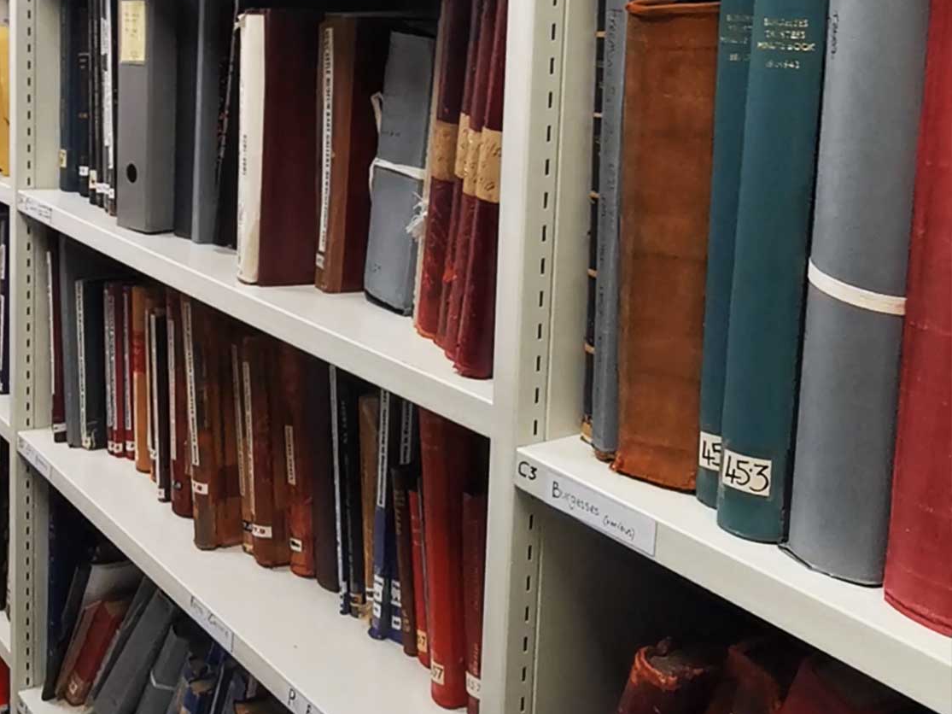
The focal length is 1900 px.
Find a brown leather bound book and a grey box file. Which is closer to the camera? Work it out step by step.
Brown leather bound book: at (665, 236), depth: about 127.3 cm
Grey box file: at (860, 244), depth: about 113.1 cm
Comparison: 113.1 < 127.3
Closer: grey box file
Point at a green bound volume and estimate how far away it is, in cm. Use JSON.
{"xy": [773, 227], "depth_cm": 117.8}
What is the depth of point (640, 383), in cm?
129.7
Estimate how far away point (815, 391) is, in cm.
117.0
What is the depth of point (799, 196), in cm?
116.6
